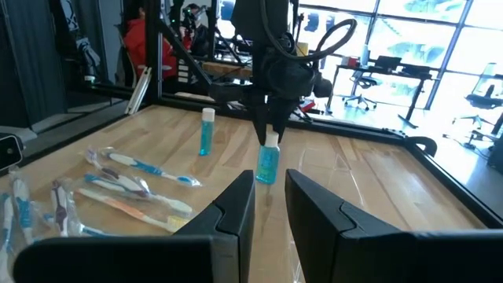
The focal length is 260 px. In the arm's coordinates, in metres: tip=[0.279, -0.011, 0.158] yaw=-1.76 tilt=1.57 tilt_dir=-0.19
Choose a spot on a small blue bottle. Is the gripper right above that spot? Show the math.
Small blue bottle: at (267, 163)
Spot straight below the gripper: below the picture
Gap right in the picture ≈ 0.033 m
Gap up in the picture ≈ 0.285 m
Picture right, in the arm's axes = (cos(yaw), sin(yaw)) = (cos(-1.76), sin(-1.76)) = (-0.188, -0.982)
Picture up, in the arm's axes = (-sin(yaw), cos(yaw)) = (0.982, -0.188)
Move = gap right × picture right + gap up × picture up = 0.033 × (-0.188, -0.982) + 0.285 × (0.982, -0.188) = (0.274, -0.086) m
Target = tip + move = (0.279, -0.011) + (0.274, -0.086) = (0.553, -0.097) m
Length of the move = √(0.274² + (-0.086)²) = 0.287 m
Lined up (within 0.02 m)? 0.287 ≥ 0.02, so no
